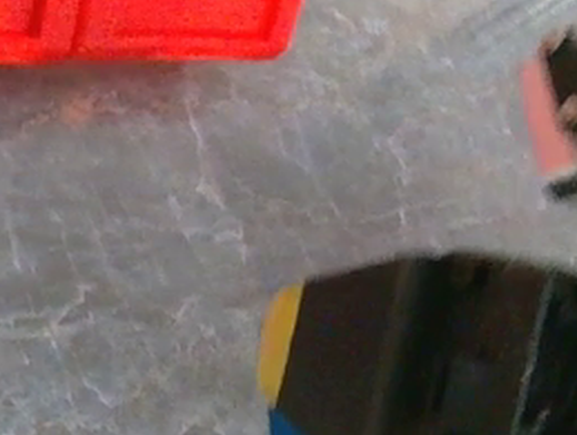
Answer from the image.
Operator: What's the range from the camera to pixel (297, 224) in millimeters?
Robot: 396 mm
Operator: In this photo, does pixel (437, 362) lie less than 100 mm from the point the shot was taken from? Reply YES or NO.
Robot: NO
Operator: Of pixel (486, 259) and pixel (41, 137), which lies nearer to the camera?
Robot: pixel (486, 259)
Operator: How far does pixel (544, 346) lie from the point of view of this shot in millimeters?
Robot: 188 mm
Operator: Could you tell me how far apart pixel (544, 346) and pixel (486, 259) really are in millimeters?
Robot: 27 mm
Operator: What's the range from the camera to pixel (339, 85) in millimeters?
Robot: 471 mm
